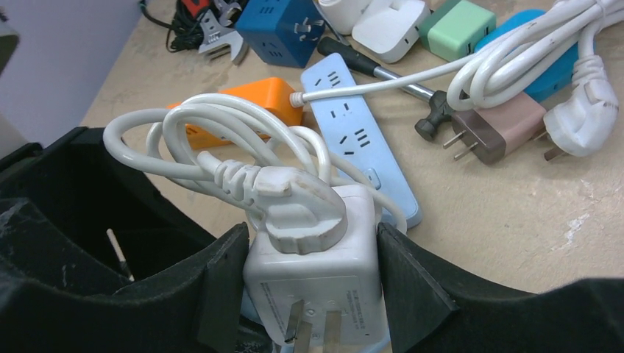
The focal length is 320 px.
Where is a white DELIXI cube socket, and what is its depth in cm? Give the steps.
Position in the image: (330, 277)
Opposite edges: (243, 277), (377, 262)
Size in pixels = √((377 − 243)² + (277 − 262)²) = 135 px
Real size ≈ 5.3 cm
Depth = focal length × real size / size in pixels = 320 × 5.3 / 135 = 12.6 cm
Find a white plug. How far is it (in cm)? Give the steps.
Position in the image: (579, 121)
Opposite edges: (562, 150), (606, 75)
Size in pixels = √((606 − 562)² + (150 − 75)²) = 87 px
Real size ≈ 4.7 cm
Depth = focal length × real size / size in pixels = 320 × 4.7 / 87 = 17.3 cm
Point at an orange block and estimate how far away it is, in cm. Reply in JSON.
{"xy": [267, 92], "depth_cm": 28.0}
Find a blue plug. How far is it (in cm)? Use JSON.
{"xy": [555, 79], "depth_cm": 21.0}
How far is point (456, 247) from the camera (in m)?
0.217
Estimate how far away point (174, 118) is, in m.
0.144
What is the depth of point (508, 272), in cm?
19.9
